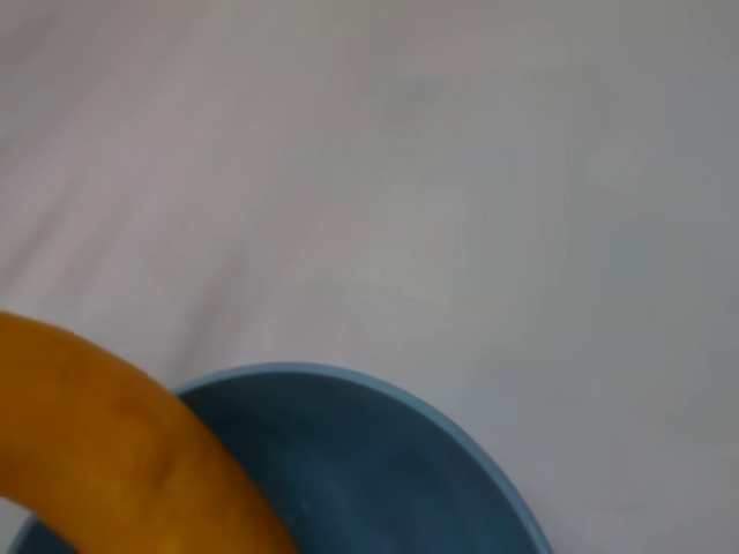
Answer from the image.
(1) Would you say the point at (628, 495) sits under 10 cm away from the camera? (Y/N)
Solution: N
(2) In three-dimensional space, how far apart are the point at (628, 495) and the point at (152, 191), in centimetres?
Solution: 25.3
(3) What's the range from the camera to the point at (312, 249), in centimetres?
Solution: 31.2
(4) Tell me the distance from the viewpoint to the point at (25, 64). I need it in centimetres.
Solution: 42.1
(5) Tell which is farther away: the point at (152, 191) or the point at (678, 420).
Solution: point at (152, 191)
(6) please estimate depth for the point at (552, 278)
I need it in centimetres.
Solution: 28.0
(7) What's the range from the camera to the point at (624, 98), in centimetres?
Solution: 31.3
